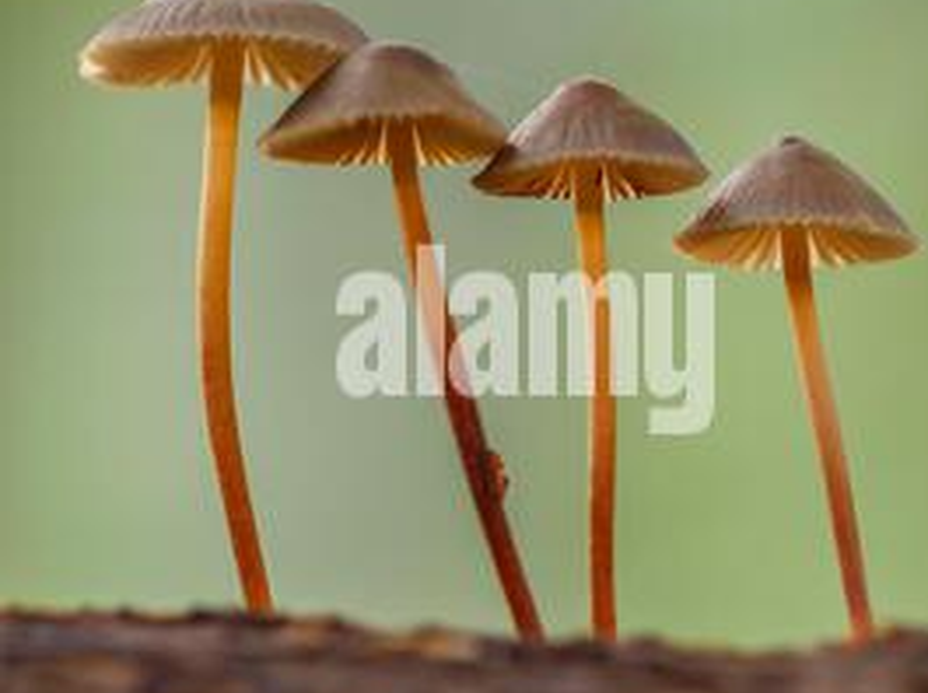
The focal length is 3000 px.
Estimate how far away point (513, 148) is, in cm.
25.9
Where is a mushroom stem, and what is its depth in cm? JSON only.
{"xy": [218, 323], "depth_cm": 25.6}
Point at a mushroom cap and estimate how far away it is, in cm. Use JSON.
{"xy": [222, 22], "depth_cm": 24.9}
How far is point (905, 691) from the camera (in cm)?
18.2
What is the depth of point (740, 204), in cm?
25.9
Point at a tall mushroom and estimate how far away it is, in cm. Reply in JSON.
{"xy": [222, 54], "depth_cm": 26.1}
